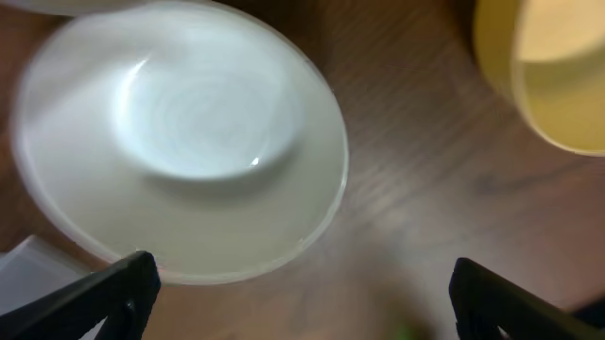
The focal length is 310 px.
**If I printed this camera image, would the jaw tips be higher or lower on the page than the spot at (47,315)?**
higher

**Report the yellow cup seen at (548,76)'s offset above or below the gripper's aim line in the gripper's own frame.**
0.049 m up

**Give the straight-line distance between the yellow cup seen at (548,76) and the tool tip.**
around 0.169 m

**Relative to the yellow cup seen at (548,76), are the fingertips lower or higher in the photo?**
lower

